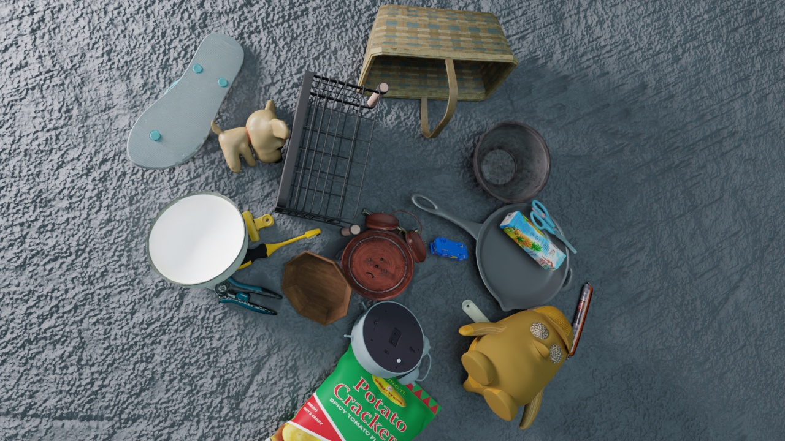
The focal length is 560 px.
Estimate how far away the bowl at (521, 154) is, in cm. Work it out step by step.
Edges: (511, 121), (511, 203)
Physical size across the line of sight ≈ 14.8 cm
Apparent size = 203 − 121 = 82 px
Depth = focal length × physical size ÷ apparent size = 560 × 14.8 ÷ 82 = 101.1 cm
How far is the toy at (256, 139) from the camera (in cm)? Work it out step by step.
Edges: (222, 150), (287, 125)
Physical size across the line of sight ≈ 11.3 cm
Apparent size = √((287 − 222)² + (150 − 125)²) = 70 px
Depth = focal length × physical size ÷ apparent size = 560 × 11.3 ÷ 70 = 90.4 cm
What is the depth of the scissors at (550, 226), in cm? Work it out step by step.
Edges: (534, 199), (573, 253)
Physical size across the line of sight ≈ 12.2 cm
Apparent size = √((573 − 534)² + (253 − 199)²) = 67 px
Depth = focal length × physical size ÷ apparent size = 560 × 12.2 ÷ 67 = 102.0 cm
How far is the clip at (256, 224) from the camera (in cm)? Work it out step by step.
Edges: (244, 221), (274, 221)
Physical size across the line of sight ≈ 4.9 cm
Apparent size = 274 − 244 = 30 px
Depth = focal length × physical size ÷ apparent size = 560 × 4.9 ÷ 30 = 91.5 cm
